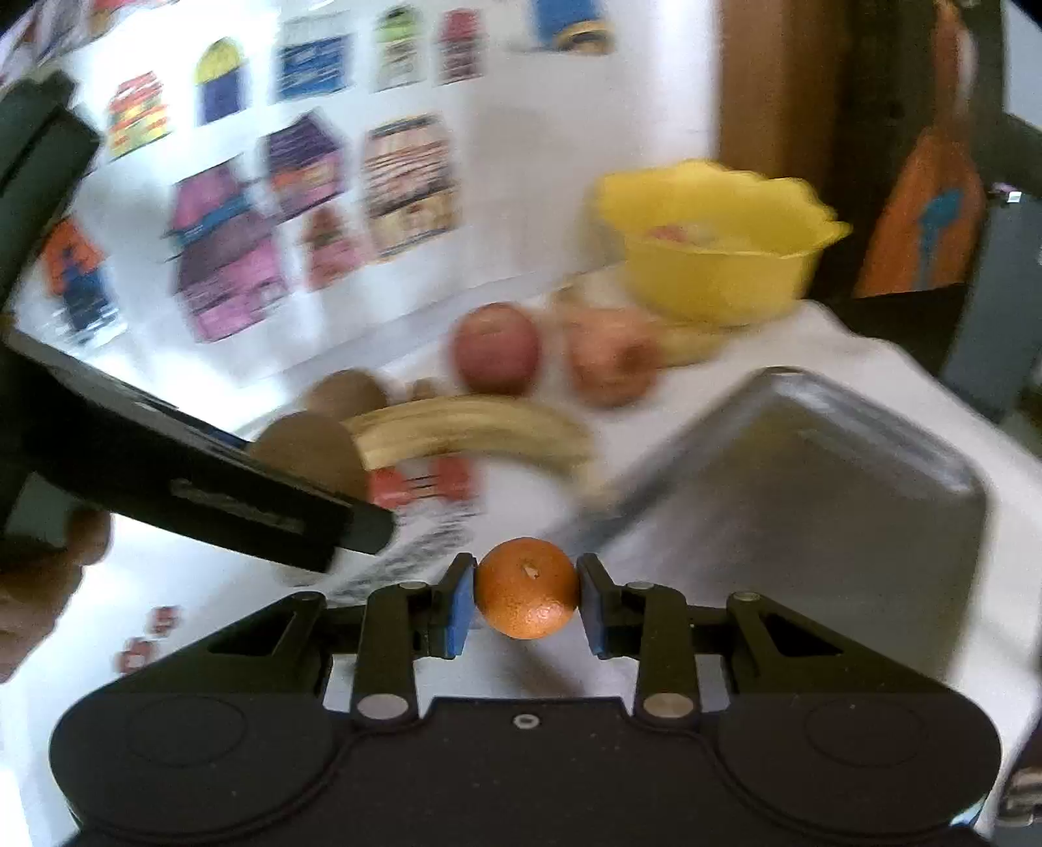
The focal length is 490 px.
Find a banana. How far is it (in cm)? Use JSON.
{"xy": [526, 430], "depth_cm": 26.6}
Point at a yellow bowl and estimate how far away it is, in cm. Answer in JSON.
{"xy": [779, 215], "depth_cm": 39.0}
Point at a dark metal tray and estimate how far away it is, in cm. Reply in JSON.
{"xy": [805, 495], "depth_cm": 25.4}
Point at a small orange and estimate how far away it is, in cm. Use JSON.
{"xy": [526, 584], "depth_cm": 13.2}
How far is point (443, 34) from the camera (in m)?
0.253
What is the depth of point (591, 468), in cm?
24.9
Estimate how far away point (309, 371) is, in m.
0.333
